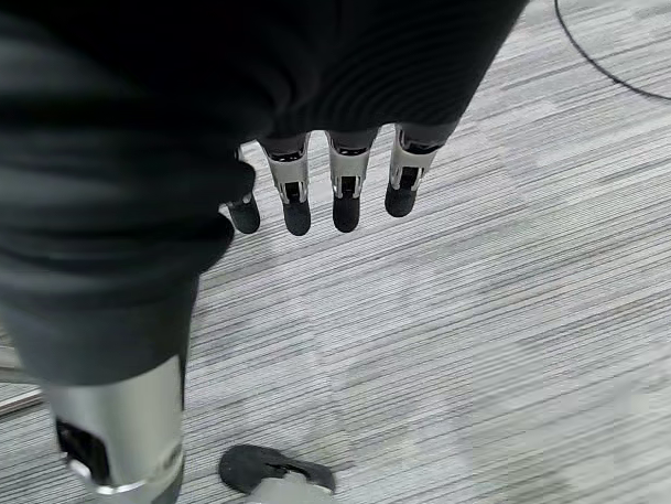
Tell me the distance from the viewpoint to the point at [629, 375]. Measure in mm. 539 mm
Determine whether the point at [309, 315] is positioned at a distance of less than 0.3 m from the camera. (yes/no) no
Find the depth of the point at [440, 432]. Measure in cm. 53.7 cm
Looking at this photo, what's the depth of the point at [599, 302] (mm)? 575 mm
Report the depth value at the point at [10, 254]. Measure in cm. 4.5 cm
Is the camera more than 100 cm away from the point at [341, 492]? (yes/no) no
